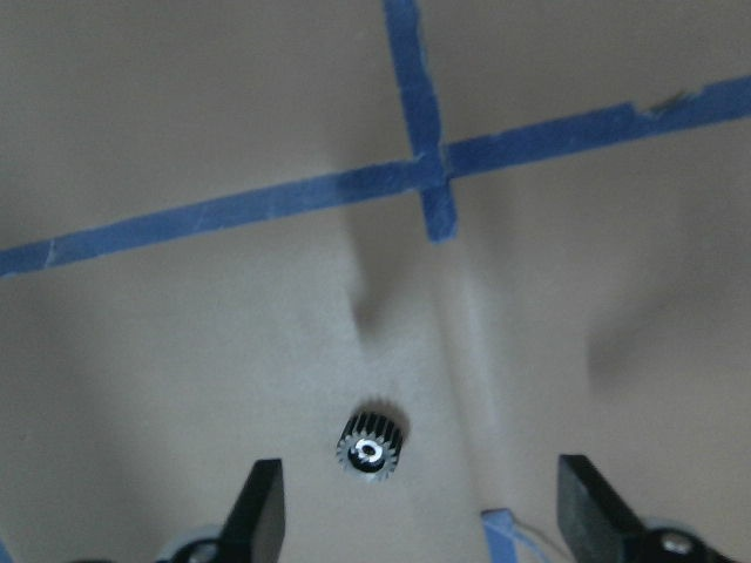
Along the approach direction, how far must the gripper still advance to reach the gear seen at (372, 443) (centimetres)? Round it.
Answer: 3 centimeters
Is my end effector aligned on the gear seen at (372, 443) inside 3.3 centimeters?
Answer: yes
